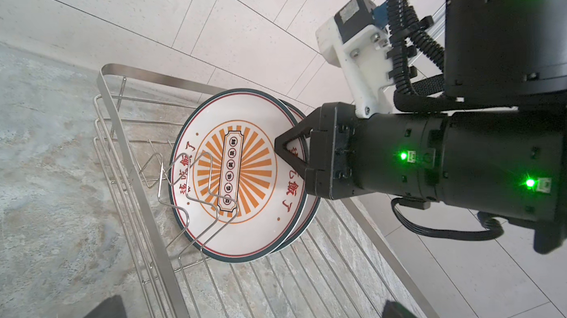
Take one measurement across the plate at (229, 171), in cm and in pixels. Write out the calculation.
Actual size ≈ 18.3 cm
Opposite edges: (225, 91), (246, 261)
Apparent size = √((246 − 225)² + (261 − 91)²) = 171 px
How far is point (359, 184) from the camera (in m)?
0.21
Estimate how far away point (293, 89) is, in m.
0.69
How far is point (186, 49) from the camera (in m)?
0.51
